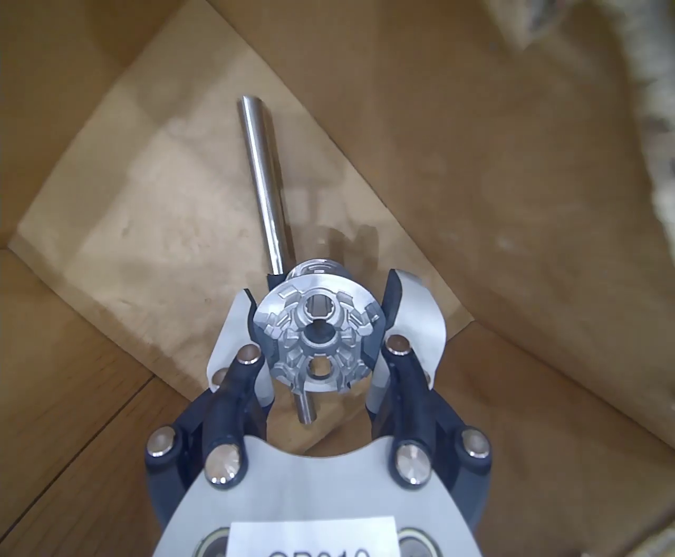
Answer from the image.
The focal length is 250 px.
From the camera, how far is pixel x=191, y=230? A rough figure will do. 177 millimetres
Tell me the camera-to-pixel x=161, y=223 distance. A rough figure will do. 175 millimetres
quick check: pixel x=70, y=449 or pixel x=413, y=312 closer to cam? pixel x=413, y=312
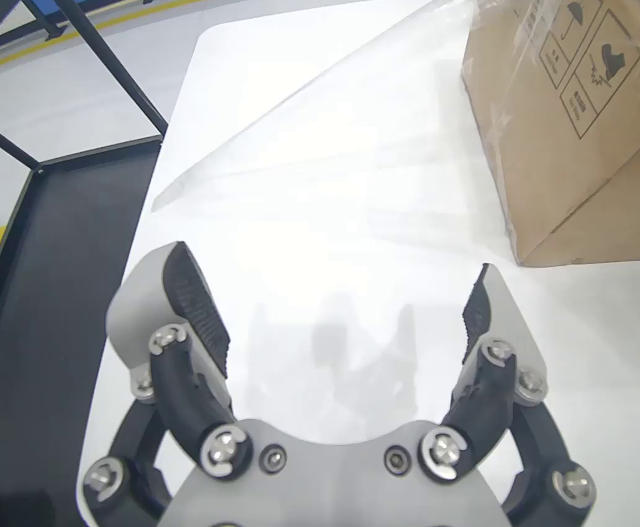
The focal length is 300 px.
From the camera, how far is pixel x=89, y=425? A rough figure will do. 226 millimetres
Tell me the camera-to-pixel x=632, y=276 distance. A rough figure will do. 197 millimetres
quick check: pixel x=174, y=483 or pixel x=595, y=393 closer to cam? pixel x=595, y=393
